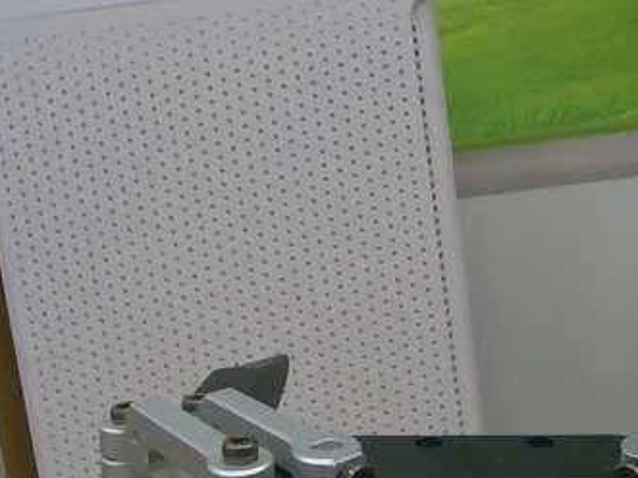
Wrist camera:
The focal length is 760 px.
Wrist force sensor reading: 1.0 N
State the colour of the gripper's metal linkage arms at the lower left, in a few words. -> Silver grey
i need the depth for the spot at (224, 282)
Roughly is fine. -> 924mm
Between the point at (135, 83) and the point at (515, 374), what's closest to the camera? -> the point at (135, 83)
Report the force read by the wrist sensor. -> 1.0 N
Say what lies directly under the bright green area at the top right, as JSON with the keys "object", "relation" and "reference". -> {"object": "grey strip", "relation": "under", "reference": "bright green area"}
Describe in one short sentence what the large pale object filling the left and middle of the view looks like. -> It is a whitish panel covered in rows of small dark dots or holes, with a plain rim.
